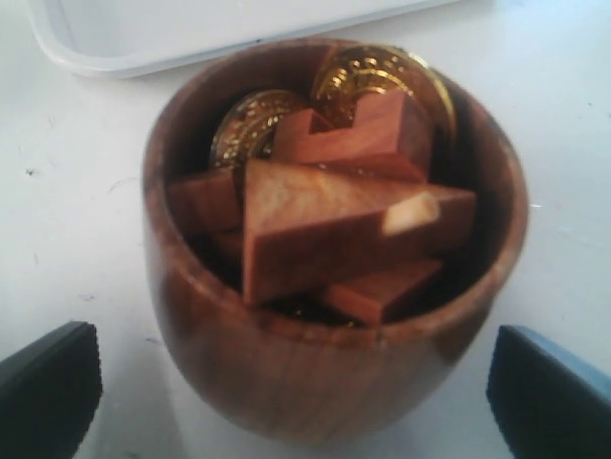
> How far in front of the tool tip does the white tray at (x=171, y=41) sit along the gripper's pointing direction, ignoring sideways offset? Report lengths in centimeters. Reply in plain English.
For the fingertips to be even with the white tray at (x=171, y=41), the arm must advance 12.3 centimetres.
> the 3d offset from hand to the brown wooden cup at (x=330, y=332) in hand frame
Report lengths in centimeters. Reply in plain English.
The displacement from the fingertips to the brown wooden cup at (x=330, y=332) in the end-effector frame is 0.4 centimetres to the right, 3.3 centimetres up and 4.2 centimetres back.
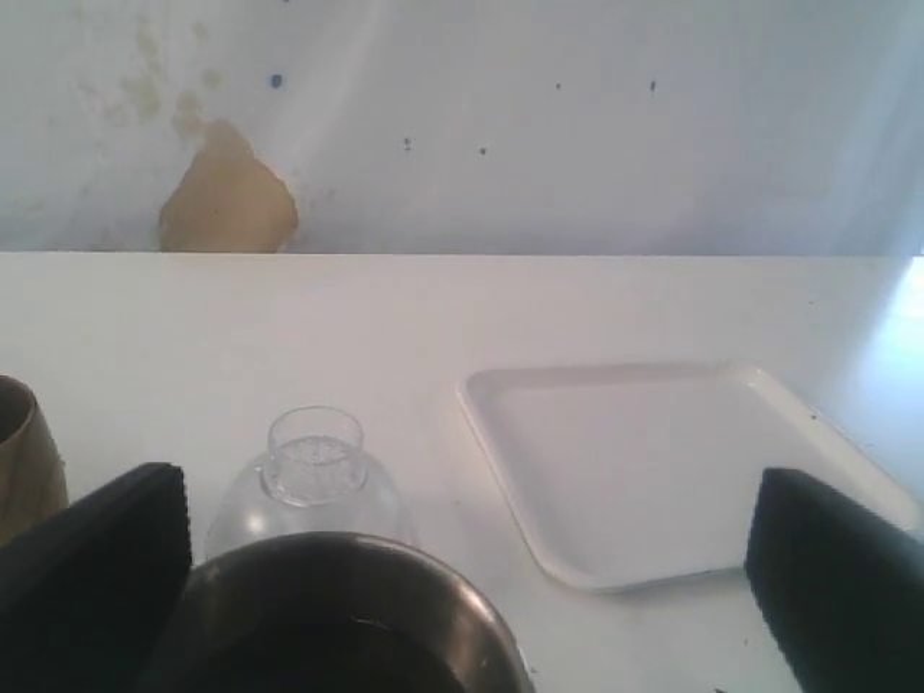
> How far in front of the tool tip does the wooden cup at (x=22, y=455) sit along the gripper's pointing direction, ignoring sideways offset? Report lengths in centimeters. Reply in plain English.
For the fingertips to be even with the wooden cup at (x=22, y=455), the arm must advance 13.4 centimetres.
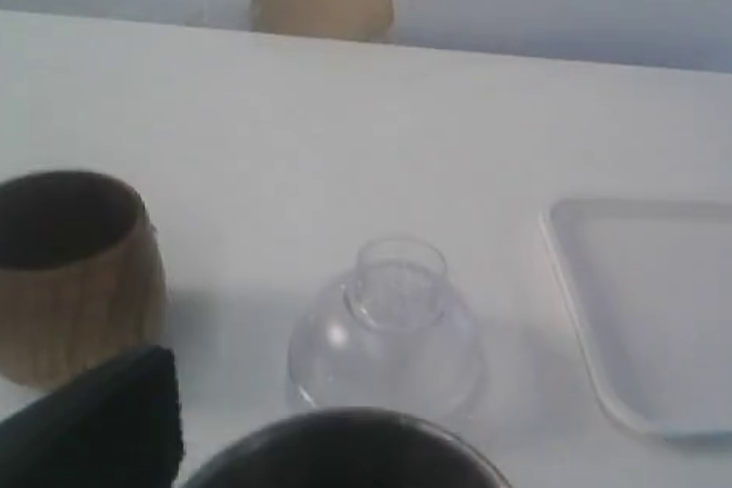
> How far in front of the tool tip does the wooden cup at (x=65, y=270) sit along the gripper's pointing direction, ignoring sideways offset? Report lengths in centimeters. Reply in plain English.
For the fingertips to be even with the wooden cup at (x=65, y=270), the arm must advance 15.9 centimetres.
